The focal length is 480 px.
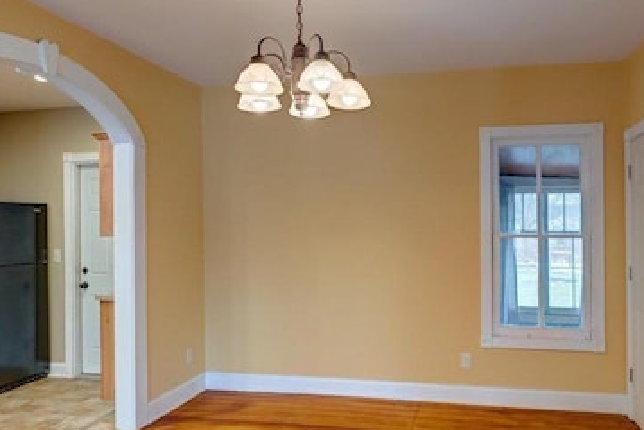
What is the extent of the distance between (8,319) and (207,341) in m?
1.78

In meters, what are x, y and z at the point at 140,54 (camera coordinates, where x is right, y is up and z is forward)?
(-1.27, 1.14, 3.66)

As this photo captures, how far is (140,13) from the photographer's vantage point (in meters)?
2.95

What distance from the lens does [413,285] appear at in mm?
3892

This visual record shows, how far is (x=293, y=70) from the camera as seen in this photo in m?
1.90

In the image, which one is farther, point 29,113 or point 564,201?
point 29,113

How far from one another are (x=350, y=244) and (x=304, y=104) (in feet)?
7.25

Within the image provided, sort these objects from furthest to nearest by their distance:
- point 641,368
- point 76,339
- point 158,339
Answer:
point 76,339, point 158,339, point 641,368

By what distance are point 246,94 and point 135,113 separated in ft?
6.52

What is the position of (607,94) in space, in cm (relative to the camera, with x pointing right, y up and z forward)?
(219, 92, 346)

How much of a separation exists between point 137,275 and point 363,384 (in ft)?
6.47

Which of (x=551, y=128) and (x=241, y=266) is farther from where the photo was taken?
(x=241, y=266)

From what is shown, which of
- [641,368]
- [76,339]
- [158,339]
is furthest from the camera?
[76,339]

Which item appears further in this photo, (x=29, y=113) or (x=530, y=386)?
(x=29, y=113)

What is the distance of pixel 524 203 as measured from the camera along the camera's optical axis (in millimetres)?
3683

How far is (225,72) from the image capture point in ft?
13.2

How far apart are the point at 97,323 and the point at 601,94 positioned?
5.01 m

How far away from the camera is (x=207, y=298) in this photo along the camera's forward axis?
14.6ft

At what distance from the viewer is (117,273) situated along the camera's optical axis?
361cm

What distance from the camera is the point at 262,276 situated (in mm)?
4299

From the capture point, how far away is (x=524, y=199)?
3684 mm

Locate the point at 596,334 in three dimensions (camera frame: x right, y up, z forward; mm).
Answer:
(2111, -917, 3441)

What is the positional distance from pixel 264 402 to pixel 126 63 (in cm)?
278
